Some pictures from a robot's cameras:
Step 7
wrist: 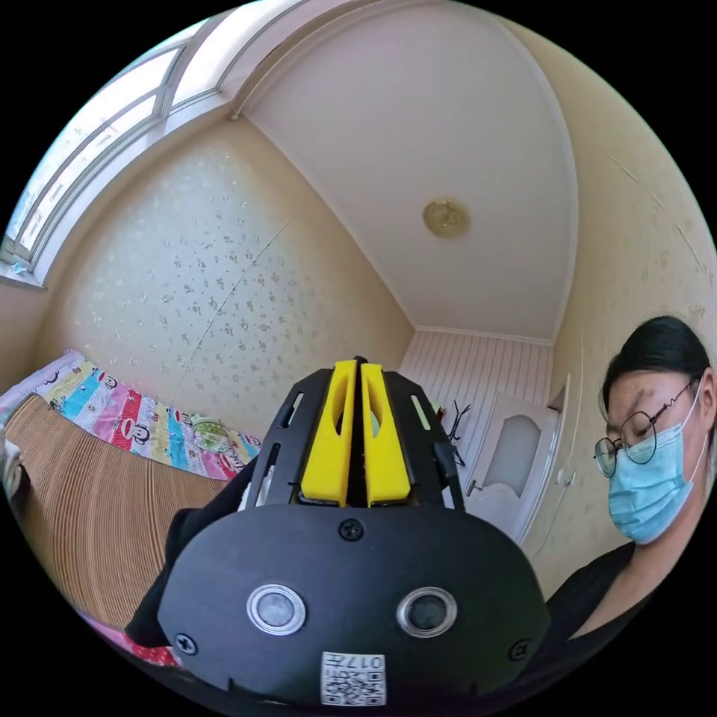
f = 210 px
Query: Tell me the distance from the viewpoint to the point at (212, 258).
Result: About 1.21 m
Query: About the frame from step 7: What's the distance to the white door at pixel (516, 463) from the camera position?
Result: About 1.75 m
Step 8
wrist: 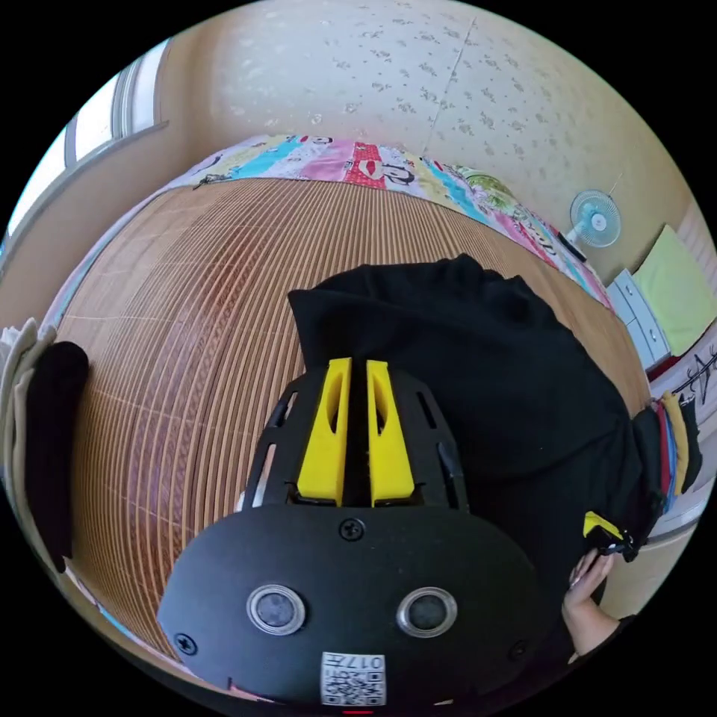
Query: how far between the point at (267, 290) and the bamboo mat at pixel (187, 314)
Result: About 0.08 m
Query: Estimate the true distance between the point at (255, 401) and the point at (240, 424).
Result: About 0.02 m
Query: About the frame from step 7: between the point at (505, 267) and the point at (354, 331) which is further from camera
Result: The point at (354, 331)
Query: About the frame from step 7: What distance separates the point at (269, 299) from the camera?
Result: About 1.62 m
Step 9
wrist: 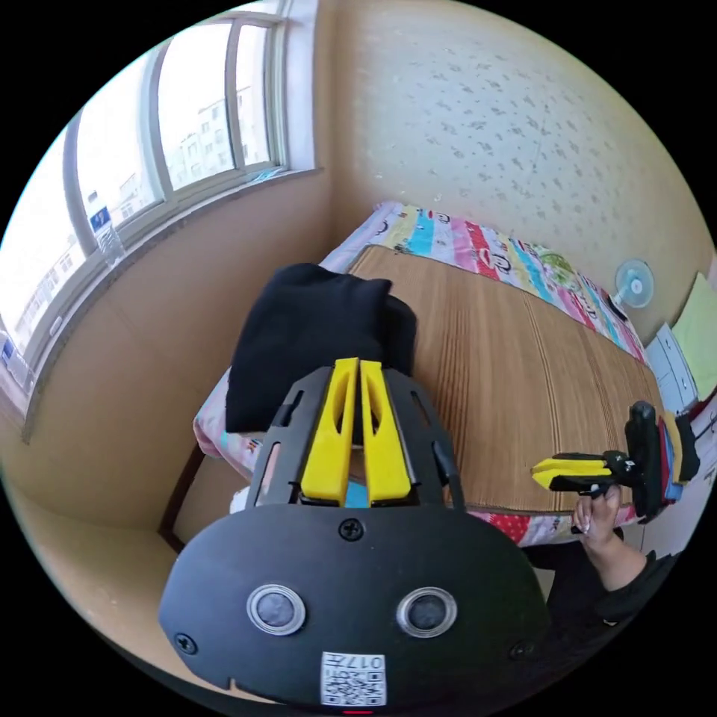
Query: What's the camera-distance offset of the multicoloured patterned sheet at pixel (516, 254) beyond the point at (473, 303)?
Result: About 0.30 m
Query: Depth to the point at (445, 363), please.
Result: About 0.42 m
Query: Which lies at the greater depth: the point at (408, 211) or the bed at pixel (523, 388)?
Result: The point at (408, 211)
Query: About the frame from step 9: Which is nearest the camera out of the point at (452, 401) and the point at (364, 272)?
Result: The point at (452, 401)
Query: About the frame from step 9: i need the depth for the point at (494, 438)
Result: About 0.33 m
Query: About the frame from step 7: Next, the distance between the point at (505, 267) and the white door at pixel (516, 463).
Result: About 2.03 m
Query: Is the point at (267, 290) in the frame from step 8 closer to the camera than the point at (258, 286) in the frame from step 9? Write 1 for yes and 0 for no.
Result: 1
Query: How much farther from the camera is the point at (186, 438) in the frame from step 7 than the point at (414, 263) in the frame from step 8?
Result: 0.69 m
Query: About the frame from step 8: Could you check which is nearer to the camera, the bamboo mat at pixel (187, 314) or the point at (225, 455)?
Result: The point at (225, 455)
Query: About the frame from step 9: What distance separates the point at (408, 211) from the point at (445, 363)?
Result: About 1.07 m
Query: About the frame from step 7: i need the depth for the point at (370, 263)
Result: About 2.45 m
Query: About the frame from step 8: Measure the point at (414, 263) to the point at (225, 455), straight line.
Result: About 0.27 m
